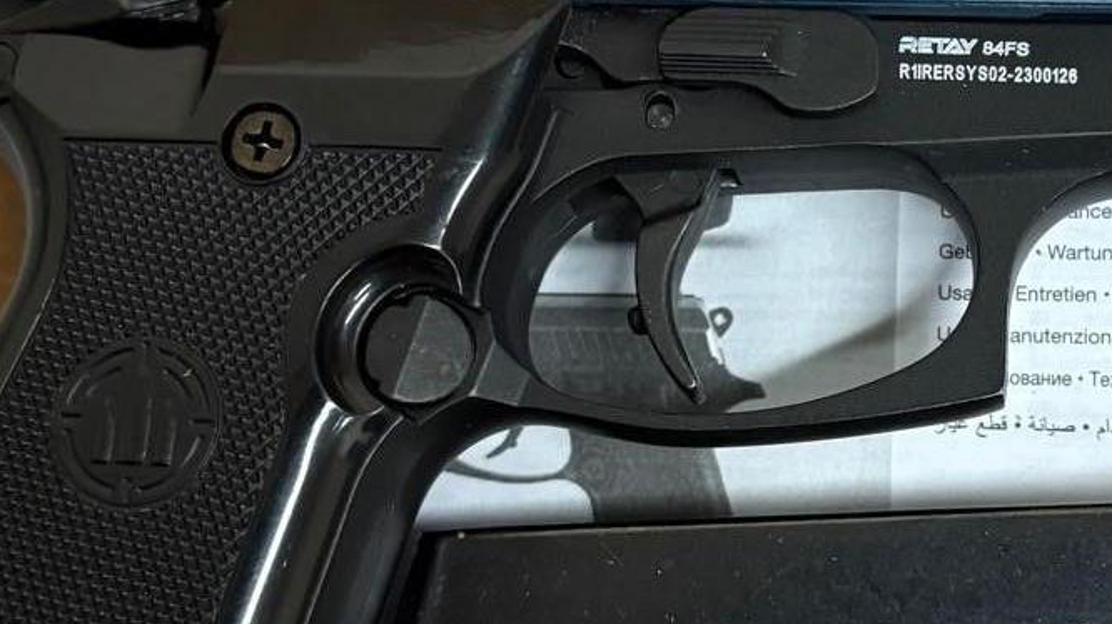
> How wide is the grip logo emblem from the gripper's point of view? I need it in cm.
Best guess: 1.8 cm.
